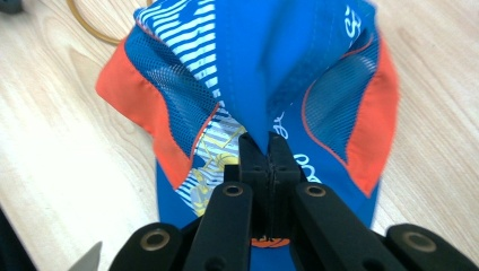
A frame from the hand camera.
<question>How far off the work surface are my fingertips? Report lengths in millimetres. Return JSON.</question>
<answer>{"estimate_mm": 86}</answer>
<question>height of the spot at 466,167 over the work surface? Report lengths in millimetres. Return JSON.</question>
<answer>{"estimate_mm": 0}</answer>
